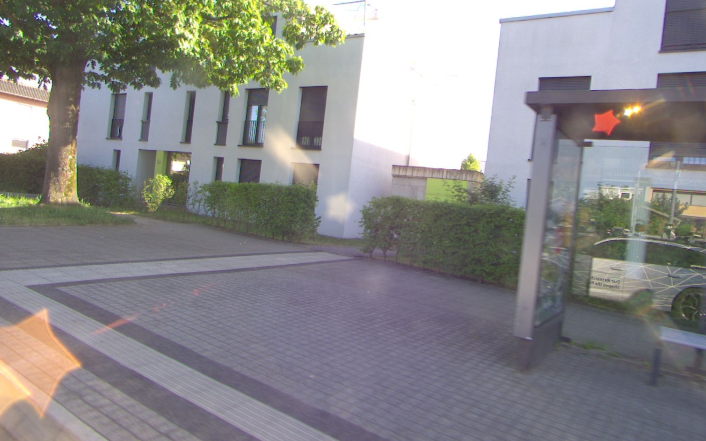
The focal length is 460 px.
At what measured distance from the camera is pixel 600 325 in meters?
5.96

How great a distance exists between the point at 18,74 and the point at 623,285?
51.0 ft

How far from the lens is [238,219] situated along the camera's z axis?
1295 cm

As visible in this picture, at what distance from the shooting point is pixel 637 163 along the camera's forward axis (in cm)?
1131

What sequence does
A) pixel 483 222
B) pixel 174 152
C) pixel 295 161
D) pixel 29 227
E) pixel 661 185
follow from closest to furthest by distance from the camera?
pixel 483 222 < pixel 29 227 < pixel 661 185 < pixel 295 161 < pixel 174 152

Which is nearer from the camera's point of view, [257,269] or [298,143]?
[257,269]

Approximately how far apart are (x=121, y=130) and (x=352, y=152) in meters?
15.0

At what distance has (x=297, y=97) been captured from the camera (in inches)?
714

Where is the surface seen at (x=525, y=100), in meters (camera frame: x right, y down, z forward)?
(1.46, -0.98, 3.78)

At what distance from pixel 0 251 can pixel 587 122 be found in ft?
26.1

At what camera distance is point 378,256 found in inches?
436

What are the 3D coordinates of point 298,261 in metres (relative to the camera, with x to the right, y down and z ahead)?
(-1.00, 0.73, 8.77)

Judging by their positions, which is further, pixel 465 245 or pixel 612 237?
pixel 465 245

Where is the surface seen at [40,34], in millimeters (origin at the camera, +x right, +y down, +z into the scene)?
(-7500, -4317, 11791)

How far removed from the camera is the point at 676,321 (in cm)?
681

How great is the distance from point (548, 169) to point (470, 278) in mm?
5677

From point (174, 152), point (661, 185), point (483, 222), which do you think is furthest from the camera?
point (174, 152)

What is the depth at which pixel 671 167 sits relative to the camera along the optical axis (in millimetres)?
11084

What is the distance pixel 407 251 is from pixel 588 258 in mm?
3505

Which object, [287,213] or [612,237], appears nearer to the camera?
[612,237]

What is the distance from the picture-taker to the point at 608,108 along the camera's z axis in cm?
352

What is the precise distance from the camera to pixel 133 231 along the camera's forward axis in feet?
35.1

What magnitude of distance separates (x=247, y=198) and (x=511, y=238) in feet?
23.9
